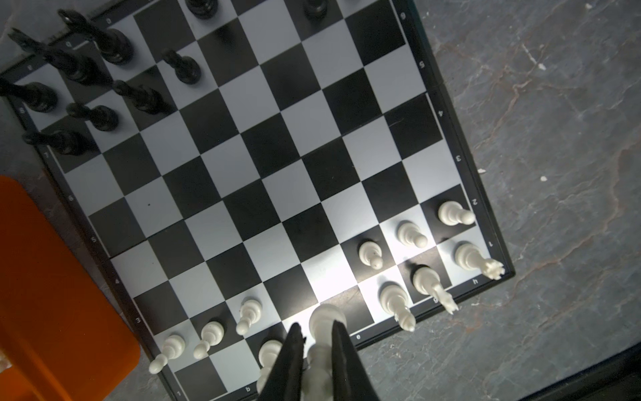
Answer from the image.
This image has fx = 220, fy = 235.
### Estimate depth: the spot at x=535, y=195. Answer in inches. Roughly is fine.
7 in

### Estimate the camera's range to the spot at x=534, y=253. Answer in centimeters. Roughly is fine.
18 cm

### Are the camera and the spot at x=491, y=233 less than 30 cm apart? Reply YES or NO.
YES

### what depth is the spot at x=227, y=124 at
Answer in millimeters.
156 mm

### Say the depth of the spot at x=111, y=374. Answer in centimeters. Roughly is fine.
16 cm

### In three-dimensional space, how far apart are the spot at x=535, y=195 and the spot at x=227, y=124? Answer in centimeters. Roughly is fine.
24 cm

